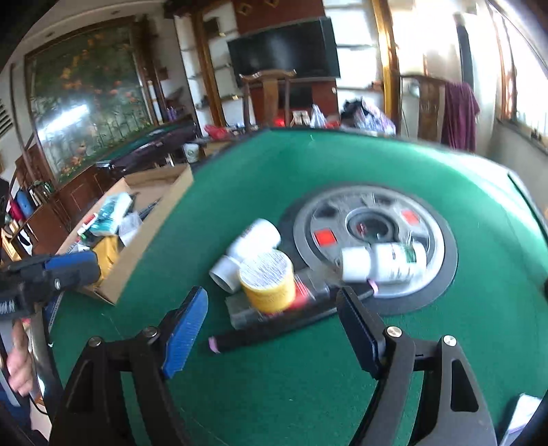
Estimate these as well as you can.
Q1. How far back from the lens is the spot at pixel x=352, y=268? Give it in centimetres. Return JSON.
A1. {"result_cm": 16.5}

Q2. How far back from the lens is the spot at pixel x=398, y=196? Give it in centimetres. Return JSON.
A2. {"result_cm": 27.3}

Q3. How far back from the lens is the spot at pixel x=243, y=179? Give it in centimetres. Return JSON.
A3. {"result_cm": 38.8}

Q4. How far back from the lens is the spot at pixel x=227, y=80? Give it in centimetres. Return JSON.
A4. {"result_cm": 217.8}

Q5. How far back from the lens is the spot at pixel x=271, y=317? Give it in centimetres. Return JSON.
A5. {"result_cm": 16.1}

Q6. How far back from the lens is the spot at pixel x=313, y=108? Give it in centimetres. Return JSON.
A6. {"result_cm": 164.7}

